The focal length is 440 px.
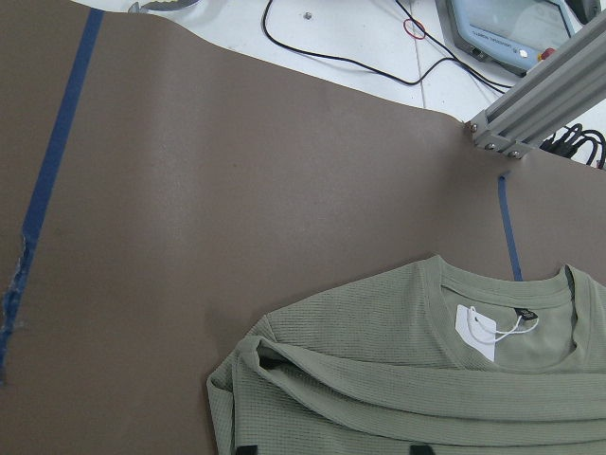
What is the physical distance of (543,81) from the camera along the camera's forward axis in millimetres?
386

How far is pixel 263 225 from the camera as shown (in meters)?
0.330

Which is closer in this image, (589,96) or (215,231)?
(215,231)

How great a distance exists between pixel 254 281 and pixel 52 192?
0.142 meters

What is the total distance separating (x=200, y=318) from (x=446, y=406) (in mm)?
193

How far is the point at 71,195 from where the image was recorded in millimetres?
284

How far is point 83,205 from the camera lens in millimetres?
285

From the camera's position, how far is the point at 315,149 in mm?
380

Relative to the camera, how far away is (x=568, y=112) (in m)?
0.412

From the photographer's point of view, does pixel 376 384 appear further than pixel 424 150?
No

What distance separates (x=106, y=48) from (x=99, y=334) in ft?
0.717

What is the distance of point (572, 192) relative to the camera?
505 millimetres

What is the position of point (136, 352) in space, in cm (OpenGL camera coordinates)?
(-9.9, -7.3, -26.2)

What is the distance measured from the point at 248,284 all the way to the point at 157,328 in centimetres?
6.6

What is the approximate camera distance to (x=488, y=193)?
1.457ft

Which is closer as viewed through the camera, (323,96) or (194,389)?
(194,389)

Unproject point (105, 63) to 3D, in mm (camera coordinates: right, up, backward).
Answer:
(-150, 126, -333)

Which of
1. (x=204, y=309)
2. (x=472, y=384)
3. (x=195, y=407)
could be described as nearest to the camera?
(x=195, y=407)

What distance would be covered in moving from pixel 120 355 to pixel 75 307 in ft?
0.129

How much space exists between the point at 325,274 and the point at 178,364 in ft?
0.405

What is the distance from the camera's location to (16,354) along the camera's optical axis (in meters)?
0.238

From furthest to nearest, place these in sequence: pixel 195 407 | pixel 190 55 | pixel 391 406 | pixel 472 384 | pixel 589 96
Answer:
pixel 589 96 → pixel 190 55 → pixel 472 384 → pixel 391 406 → pixel 195 407

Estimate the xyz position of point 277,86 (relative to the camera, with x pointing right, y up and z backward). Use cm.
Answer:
(-2.3, 12.7, -39.2)
